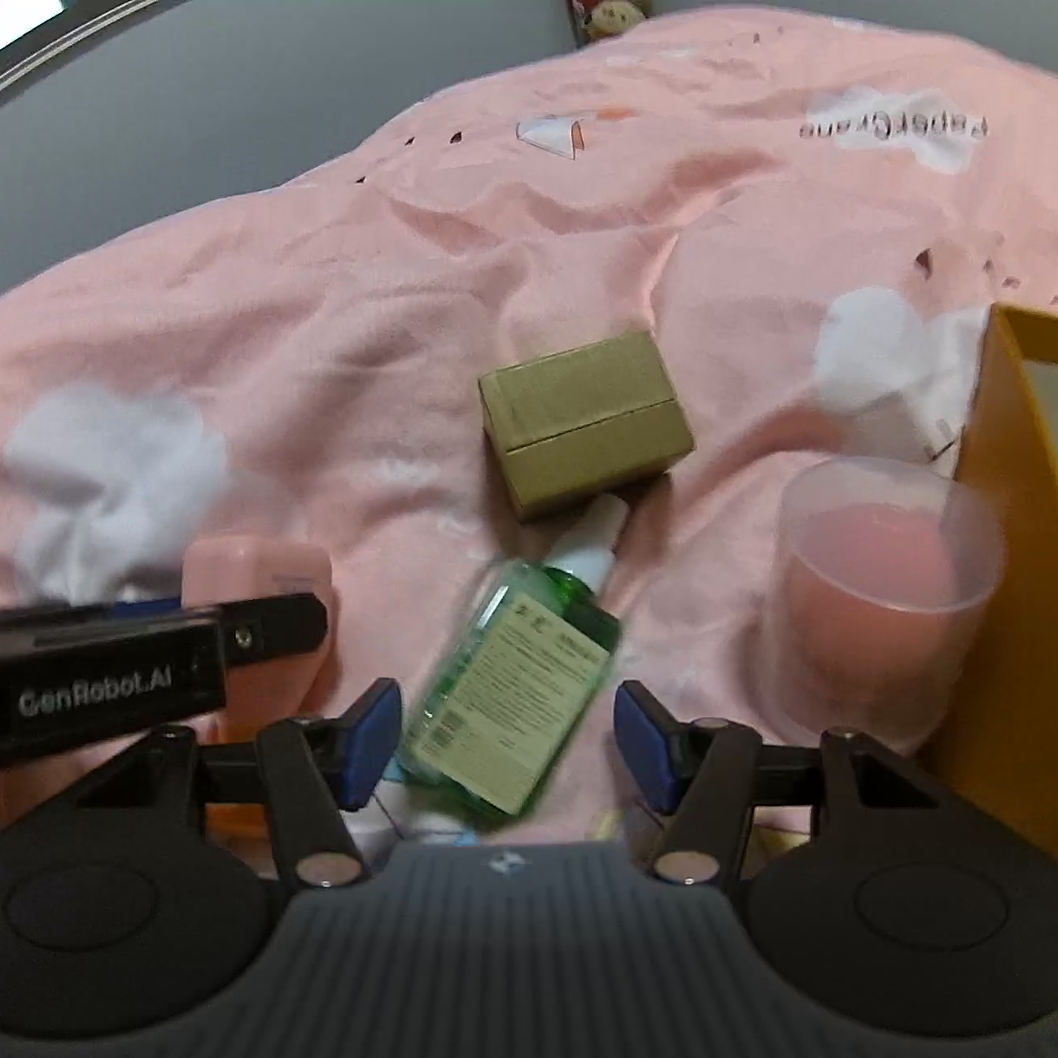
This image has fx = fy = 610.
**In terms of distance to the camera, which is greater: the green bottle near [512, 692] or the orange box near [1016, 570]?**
Given the green bottle near [512, 692] and the orange box near [1016, 570], the farther one from the lens is the green bottle.

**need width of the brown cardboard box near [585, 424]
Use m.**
Side to side, the width of the brown cardboard box near [585, 424] is about 0.061 m.

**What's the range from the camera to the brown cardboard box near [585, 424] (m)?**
In this image, the depth of the brown cardboard box near [585, 424] is roughly 0.182 m.

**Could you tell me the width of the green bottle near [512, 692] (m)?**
The breadth of the green bottle near [512, 692] is about 0.045 m.

